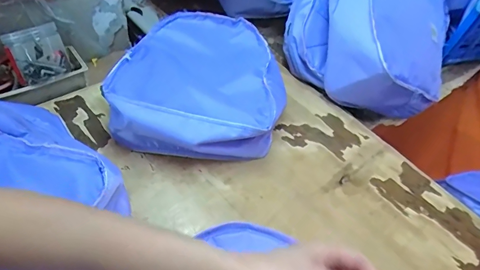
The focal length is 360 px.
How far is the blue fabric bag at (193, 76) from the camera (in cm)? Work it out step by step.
Opposite edges: (102, 88), (285, 88)
Physical size ≈ 35.3 cm
Apparent size = 285 - 102 = 183 px
Depth = focal length × physical size / apparent size = 360 × 35.3 / 183 = 69.4 cm
